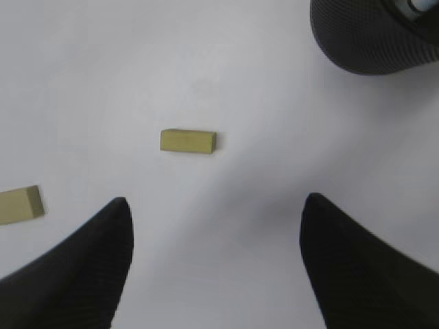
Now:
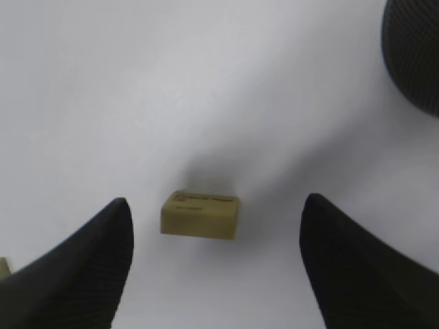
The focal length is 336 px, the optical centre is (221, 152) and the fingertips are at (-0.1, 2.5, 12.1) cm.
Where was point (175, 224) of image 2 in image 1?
[170, 144]
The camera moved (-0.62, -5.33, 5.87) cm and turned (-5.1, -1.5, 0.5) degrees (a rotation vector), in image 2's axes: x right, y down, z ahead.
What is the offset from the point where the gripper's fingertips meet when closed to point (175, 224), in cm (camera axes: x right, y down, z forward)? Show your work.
Match in image 1: (170, 144)
Lens distortion: small
Corrected for the turn = (170, 144) rotated by (5.1, 1.5, -0.5) degrees = (178, 114)
Shift in y = 114 - 224 = -110 px
Pixels from centre = 114 - 152 = -38 px
Depth = (focal length × move down - pixels from centre × move ahead) / shift = (336 × (-5.33) - (-38) × 5.87) / (-110) = (-1790.88 - (-223.06)) / (-110) = -1567.82 / (-110) = 14.3 cm
Right of the camera = (x - centre x) × depth / focal length = (175 - 221) × 14.3 / 336 = -2.0 cm
Down from the camera = (y - centre y) × depth / focal length = (224 - 152) × 14.3 / 336 = 3.1 cm
From the fingertips = (right, down, depth) - fingertips = (-2.0, 3.1, 14.3) - (-0.1, 2.5, 12.1) = (-1.9, 0.6, 2.2) cm
If I closed now, would that point be between the fingertips? no
